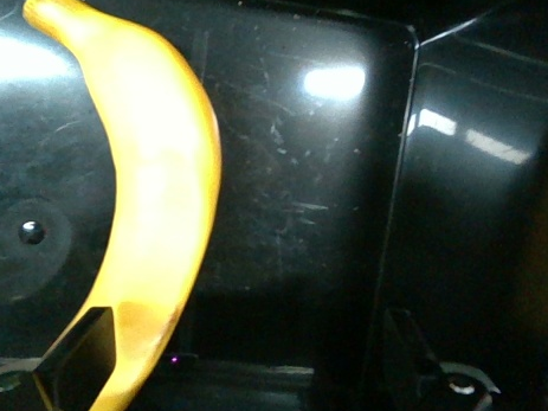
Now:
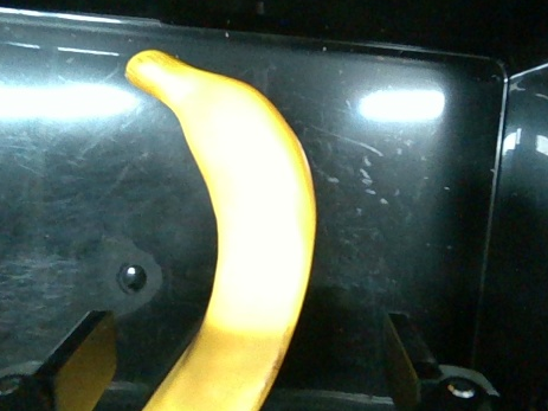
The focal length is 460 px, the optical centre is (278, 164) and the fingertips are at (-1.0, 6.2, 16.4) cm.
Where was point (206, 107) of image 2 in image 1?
[109, 52]
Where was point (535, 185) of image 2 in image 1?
[435, 154]
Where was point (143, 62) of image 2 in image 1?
[43, 0]
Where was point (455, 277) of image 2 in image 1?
[360, 240]
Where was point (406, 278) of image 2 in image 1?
[313, 237]
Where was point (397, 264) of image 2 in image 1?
[304, 223]
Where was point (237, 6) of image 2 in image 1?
out of view
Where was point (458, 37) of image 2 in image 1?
out of view
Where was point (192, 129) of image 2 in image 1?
[93, 75]
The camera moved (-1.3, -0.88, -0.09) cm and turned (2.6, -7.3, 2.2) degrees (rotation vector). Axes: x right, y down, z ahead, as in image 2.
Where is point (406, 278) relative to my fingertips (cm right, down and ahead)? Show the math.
Match in image 1: (313, 237)
Lens distortion: small
With the camera's turn undone = (313, 237) rotated by (-2.6, 7.3, -2.2) degrees = (377, 258)
Shift in x = 377 - 406 = -29 px
Pixels from centre = 377 - 278 = 99 px
Depth = (focal length * move right - pixels from centre * move ahead) / shift = (460 * (-1.3) - 99 * (-0.09)) / (-29) = (-598 - (-8.91)) / (-29) = -589.09 / (-29) = 20.3 cm
Right of the camera = (x - centre x) * depth / focal length = (406 - 278) * 20.3 / 460 = 5.6 cm
Down from the camera = (y - centre y) * depth / focal length = (278 - 164) * 20.3 / 460 = 5.0 cm
From the fingertips = (right, down, depth) - fingertips = (5.6, 5.0, 20.3) - (-1.0, 6.2, 16.4) = (6.6, -1.2, 3.9) cm
Is that point where the fingertips would close? no
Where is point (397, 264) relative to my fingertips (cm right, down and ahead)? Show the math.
Match in image 1: (304, 223)
Lens distortion: small
With the camera's turn undone = (304, 223) rotated by (-2.6, 7.3, -2.2) degrees = (367, 243)
Shift in x = 367 - 397 = -30 px
Pixels from centre = 367 - 278 = 89 px
Depth = (focal length * move right - pixels from centre * move ahead) / shift = (460 * (-1.3) - 89 * (-0.09)) / (-30) = (-598 - (-8.01)) / (-30) = -589.99 / (-30) = 19.7 cm
Right of the camera = (x - centre x) * depth / focal length = (397 - 278) * 19.7 / 460 = 5.1 cm
Down from the camera = (y - centre y) * depth / focal length = (264 - 164) * 19.7 / 460 = 4.3 cm
From the fingertips = (right, down, depth) - fingertips = (5.1, 4.3, 19.7) - (-1.0, 6.2, 16.4) = (6.1, -1.9, 3.3) cm
Is that point where the fingertips would close? no
